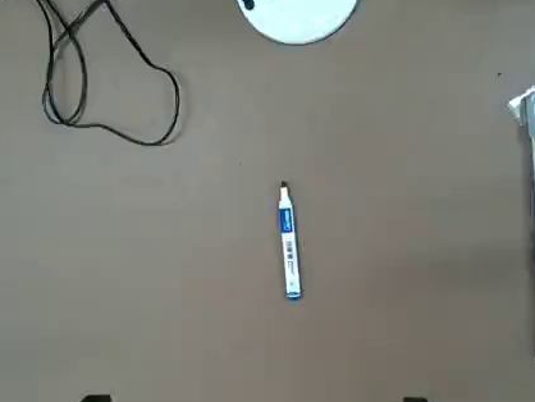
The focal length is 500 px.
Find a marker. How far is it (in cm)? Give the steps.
Position in the image: (287, 245)
Endpoints: (283, 182), (293, 298)
Apparent size = √((293 − 283)² + (298 − 182)²) = 116 px
Real size ≈ 13.4 cm
Depth = focal length × real size ÷ apparent size = 500 × 13.4 ÷ 116 = 57.8 cm
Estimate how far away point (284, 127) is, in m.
0.563
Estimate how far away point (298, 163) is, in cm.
56.6
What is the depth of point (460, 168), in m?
0.550
